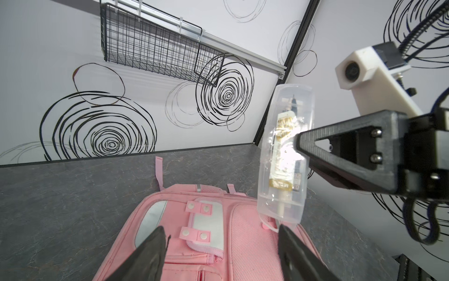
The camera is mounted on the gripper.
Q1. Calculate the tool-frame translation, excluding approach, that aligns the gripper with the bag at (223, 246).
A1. 0.3cm right, then 18.8cm down.

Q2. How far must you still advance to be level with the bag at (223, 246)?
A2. Approximately 11.0cm.

